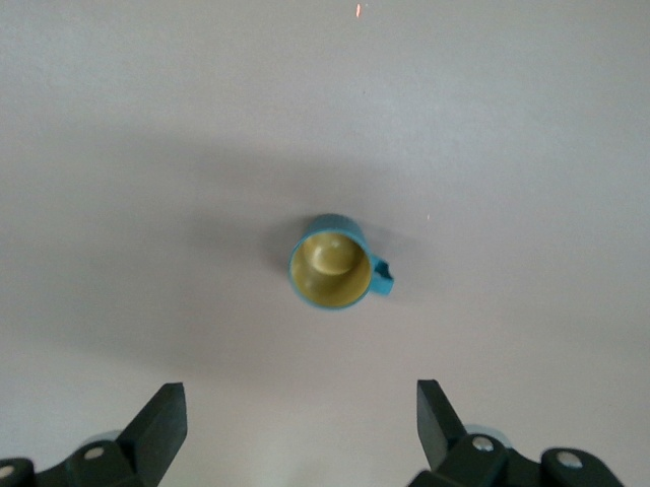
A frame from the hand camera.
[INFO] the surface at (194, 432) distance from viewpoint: 54.2 cm.
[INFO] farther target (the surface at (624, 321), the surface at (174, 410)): The surface at (624, 321).
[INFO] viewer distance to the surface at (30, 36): 42.5 cm.
